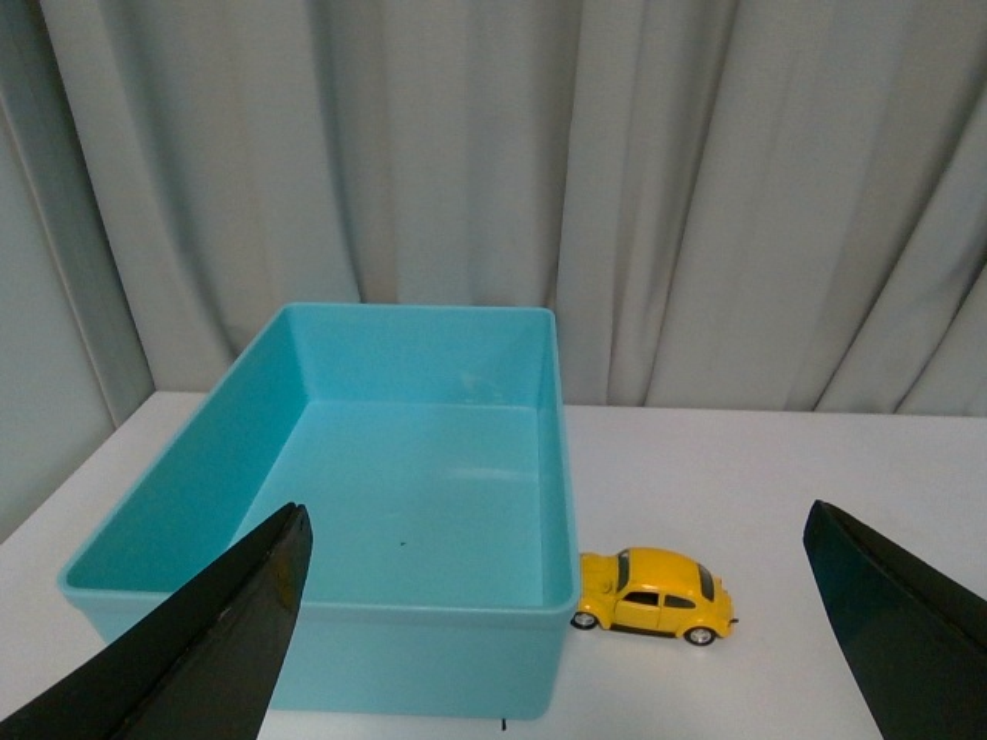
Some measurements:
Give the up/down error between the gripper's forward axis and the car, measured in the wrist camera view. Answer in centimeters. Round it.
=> down 22
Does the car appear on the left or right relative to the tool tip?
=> right
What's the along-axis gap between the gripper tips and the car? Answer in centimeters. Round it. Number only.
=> 17
